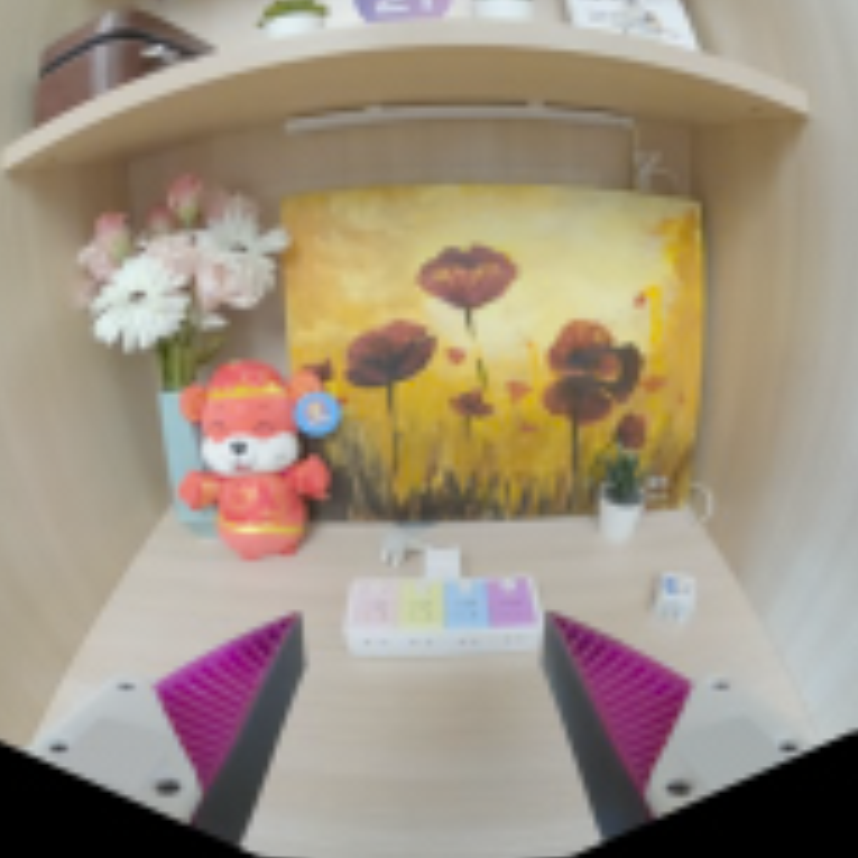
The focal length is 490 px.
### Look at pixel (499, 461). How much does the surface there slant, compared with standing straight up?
approximately 12°

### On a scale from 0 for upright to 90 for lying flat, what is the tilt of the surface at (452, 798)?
approximately 90°

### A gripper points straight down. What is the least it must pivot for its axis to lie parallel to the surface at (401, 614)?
approximately 89°

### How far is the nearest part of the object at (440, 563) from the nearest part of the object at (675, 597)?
approximately 21 cm

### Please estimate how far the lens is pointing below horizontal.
approximately 27°

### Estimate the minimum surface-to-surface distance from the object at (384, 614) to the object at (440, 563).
approximately 2 cm

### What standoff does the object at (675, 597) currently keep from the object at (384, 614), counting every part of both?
approximately 13 cm

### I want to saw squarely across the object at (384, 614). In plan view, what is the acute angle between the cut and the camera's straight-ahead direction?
approximately 0°

